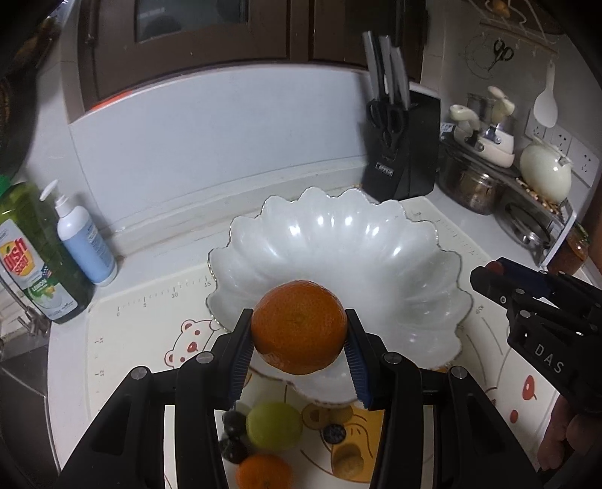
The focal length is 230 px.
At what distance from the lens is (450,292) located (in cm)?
22.1

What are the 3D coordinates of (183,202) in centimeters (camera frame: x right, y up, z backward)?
(-19.0, 8.8, -34.3)

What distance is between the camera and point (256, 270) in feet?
0.928

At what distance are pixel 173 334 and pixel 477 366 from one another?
1.246 feet

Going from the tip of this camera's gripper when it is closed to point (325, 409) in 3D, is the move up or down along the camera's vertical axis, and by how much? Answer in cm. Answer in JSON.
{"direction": "down", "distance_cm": 11.4}

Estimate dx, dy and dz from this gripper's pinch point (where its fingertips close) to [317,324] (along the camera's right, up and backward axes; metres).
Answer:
(0.008, 0.007, 0.038)

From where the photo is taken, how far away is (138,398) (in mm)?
49

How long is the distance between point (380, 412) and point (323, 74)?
18.77 inches

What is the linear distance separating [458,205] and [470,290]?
28.5cm

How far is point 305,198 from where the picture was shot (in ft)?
1.060

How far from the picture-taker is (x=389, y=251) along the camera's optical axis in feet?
1.020

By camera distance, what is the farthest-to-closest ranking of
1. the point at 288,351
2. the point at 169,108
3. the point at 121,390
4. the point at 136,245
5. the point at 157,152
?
1. the point at 136,245
2. the point at 157,152
3. the point at 169,108
4. the point at 288,351
5. the point at 121,390

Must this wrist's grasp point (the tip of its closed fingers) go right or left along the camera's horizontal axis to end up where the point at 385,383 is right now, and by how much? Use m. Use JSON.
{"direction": "right", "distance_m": 0.029}

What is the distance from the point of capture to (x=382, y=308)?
26.2 cm

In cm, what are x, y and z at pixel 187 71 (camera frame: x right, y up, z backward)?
(-17.8, 29.5, -25.0)

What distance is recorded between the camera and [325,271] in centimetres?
30.2

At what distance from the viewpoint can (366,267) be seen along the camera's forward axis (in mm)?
306

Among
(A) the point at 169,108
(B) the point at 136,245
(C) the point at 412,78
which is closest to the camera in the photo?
(A) the point at 169,108

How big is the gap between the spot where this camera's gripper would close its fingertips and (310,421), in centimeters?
13.3

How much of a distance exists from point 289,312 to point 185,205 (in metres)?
0.330

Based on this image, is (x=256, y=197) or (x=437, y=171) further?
(x=437, y=171)

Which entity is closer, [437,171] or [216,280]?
[216,280]

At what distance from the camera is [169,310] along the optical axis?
0.260m

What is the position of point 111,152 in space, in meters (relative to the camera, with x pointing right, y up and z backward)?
(-0.269, 0.149, -0.227)

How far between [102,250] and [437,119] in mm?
608

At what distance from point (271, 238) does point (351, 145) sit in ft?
0.917

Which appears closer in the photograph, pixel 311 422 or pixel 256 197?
pixel 311 422
